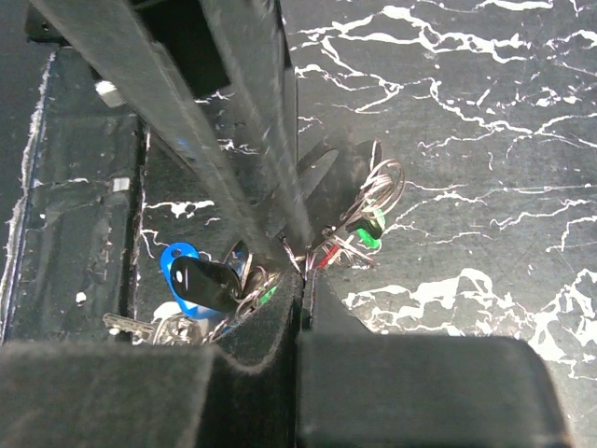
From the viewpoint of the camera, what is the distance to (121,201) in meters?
0.267

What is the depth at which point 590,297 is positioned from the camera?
0.237 m

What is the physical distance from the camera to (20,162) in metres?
0.274

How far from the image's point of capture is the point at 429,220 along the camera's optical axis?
0.256m

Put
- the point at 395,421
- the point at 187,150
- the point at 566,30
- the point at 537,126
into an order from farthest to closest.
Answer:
the point at 566,30 > the point at 537,126 > the point at 187,150 > the point at 395,421

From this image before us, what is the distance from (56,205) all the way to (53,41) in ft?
0.422

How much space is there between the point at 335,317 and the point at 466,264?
0.592 feet

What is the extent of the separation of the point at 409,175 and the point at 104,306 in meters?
0.207

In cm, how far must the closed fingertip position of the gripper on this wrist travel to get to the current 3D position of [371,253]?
10.8

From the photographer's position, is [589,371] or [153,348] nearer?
[153,348]

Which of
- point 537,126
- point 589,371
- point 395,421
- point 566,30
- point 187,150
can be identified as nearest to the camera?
point 395,421

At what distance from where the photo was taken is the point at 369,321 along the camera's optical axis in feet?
0.774

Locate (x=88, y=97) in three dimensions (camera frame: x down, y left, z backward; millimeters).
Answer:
(-88, 147, -293)

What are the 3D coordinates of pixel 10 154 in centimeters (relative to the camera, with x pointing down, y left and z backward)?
(-4.5, 18.7, -27.6)

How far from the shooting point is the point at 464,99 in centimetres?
28.5

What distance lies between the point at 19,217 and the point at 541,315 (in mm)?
327

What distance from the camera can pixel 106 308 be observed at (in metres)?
0.245

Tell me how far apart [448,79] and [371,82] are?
57 mm

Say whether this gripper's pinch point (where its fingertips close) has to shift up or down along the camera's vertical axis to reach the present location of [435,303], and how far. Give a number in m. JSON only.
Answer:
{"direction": "down", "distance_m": 0.029}

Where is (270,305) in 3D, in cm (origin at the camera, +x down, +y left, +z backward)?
(2.1, 0.7, -10.4)

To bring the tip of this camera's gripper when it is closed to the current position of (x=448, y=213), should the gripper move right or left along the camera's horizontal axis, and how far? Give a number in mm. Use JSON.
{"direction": "right", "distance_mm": 95}

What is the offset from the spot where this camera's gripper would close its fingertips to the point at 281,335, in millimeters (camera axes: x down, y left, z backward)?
(3, 6, 68)

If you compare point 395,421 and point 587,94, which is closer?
point 395,421

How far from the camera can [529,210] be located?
256mm

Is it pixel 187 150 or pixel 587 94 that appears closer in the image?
pixel 187 150

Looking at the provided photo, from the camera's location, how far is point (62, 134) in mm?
283

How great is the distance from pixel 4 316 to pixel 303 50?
25.8 centimetres
